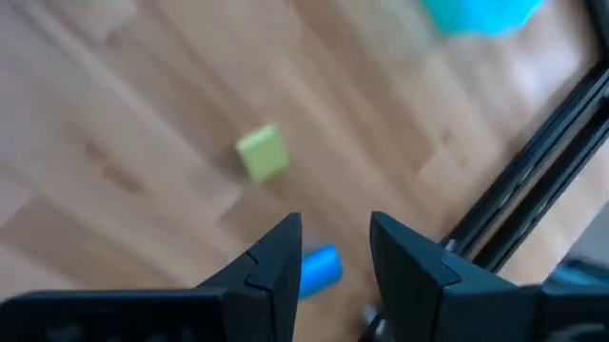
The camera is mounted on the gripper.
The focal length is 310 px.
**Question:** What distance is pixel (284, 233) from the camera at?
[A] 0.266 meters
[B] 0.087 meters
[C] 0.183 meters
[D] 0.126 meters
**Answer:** B

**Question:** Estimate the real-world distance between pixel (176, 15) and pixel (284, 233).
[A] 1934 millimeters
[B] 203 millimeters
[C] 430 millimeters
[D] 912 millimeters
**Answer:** B

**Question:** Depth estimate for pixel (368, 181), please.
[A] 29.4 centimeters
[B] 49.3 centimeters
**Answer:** A

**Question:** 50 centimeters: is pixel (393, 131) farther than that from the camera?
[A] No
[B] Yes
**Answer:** A

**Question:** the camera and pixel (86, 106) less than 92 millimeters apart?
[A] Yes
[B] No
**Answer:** B

